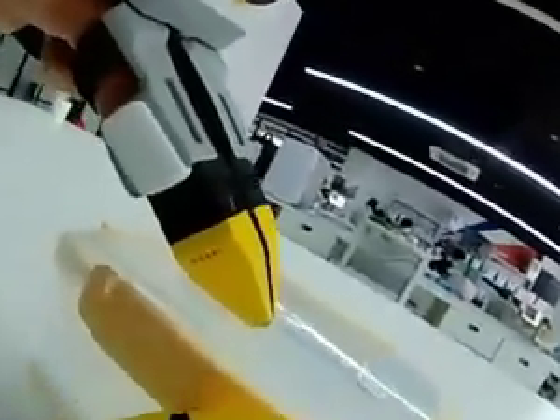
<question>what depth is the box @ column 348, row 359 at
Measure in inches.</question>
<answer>16.8 inches.</answer>
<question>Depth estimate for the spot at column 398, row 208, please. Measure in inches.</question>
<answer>It's 219.1 inches away.</answer>
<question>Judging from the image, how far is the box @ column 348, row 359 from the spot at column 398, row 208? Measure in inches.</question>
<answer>Looks like 212.6 inches.</answer>
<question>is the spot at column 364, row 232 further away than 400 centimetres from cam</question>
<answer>no</answer>
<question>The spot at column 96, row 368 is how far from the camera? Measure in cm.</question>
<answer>It's 19.8 centimetres away.</answer>
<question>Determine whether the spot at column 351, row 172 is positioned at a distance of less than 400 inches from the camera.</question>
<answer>yes</answer>
